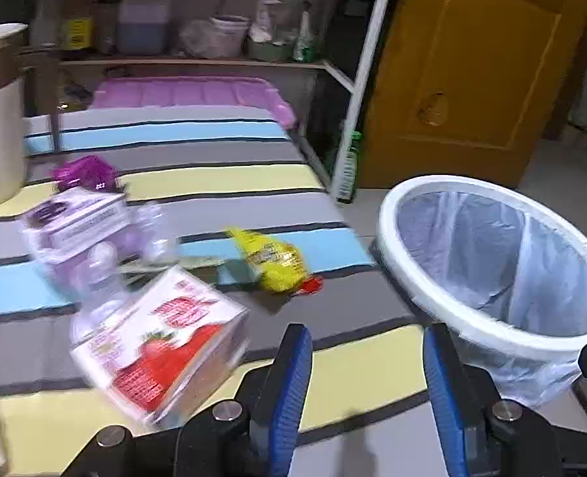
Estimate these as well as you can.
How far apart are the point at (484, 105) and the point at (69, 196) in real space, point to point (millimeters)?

I get 1406 millimeters.

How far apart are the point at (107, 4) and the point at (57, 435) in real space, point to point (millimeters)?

I get 1216 millimeters.

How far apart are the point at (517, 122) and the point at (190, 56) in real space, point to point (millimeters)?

I get 1232 millimeters.

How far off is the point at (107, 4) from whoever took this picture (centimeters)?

96 centimeters or so.

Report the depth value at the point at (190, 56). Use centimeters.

108 centimeters from the camera.

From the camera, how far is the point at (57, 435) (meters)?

0.15 meters.

